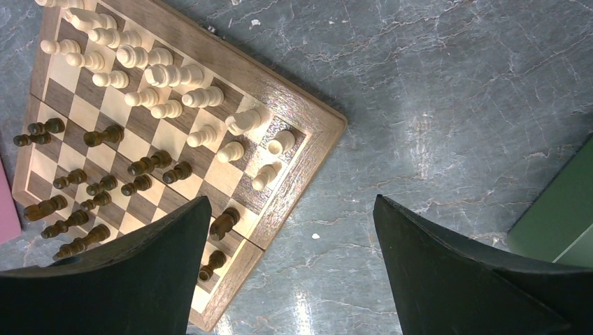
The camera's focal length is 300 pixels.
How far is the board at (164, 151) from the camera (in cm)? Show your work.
Physical size ≈ 28.7 cm
Edges: (33, 66), (279, 227)
Apparent size = sqrt((279 - 33)^2 + (227 - 66)^2) = 294 px
Distance = focal length * physical size / apparent size = 300 * 28.7 / 294 = 29.3 cm
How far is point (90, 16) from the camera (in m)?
0.236
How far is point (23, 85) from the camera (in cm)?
33.6
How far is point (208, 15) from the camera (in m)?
0.262
